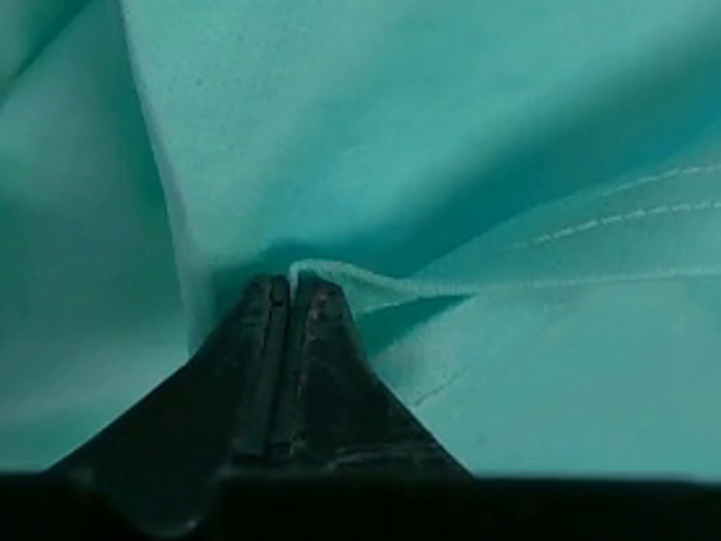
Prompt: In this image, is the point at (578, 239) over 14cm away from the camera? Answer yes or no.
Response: yes

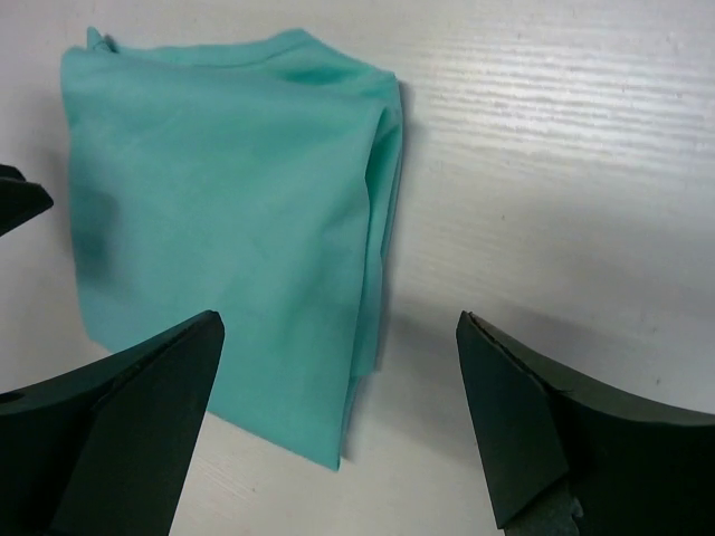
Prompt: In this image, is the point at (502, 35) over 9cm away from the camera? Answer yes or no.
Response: yes

